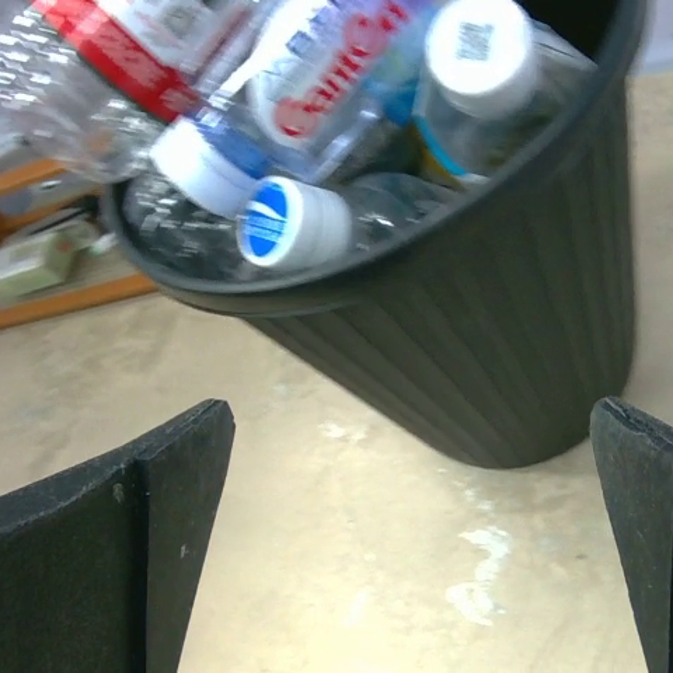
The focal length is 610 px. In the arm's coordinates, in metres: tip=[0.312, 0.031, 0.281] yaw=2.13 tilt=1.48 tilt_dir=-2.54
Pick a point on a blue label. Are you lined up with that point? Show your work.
Blue label: at (267, 211)
Going straight down, the gripper lands at: (591, 600)
Offset right in the image ≈ -0.044 m
Offset up in the image ≈ 0.073 m
Image right, in the arm's axes = (cos(yaw), sin(yaw)) = (cos(2.13), sin(2.13)) = (-0.531, 0.848)
Image up, in the arm's axes = (-sin(yaw), cos(yaw)) = (-0.848, -0.531)
Move = offset right × image right + offset up × image up = -0.044 × (-0.531, 0.848) + 0.073 × (-0.848, -0.531) = (-0.039, -0.076) m
Goal = tip + move = (0.312, 0.031) + (-0.039, -0.076) = (0.273, -0.045) m
Length of the move = √((-0.039)² + (-0.076)²) = 0.085 m
Lined up (within 0.02 m)? 0.085 ≥ 0.02, so no
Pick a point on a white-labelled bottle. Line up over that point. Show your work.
White-labelled bottle: at (506, 73)
Going straight down, the gripper lands at: (591, 600)
Offset right in the image ≈ 0.038 m (measured in the arm's xy plane; from this camera angle, the point appears left of the landing spot)
Offset up in the image ≈ 0.086 m
Image right, in the arm's axes = (cos(yaw), sin(yaw)) = (cos(2.13), sin(2.13)) = (-0.531, 0.848)
Image up, in the arm's axes = (-sin(yaw), cos(yaw)) = (-0.848, -0.531)
Move = offset right × image right + offset up × image up = 0.038 × (-0.531, 0.848) + 0.086 × (-0.848, -0.531) = (-0.093, -0.013) m
Goal = tip + move = (0.312, 0.031) + (-0.093, -0.013) = (0.219, 0.018) m
Length of the move = √((-0.093)² + (-0.013)²) = 0.094 m
Lined up before moving (within 0.02 m)? 0.094 ≥ 0.02, so no
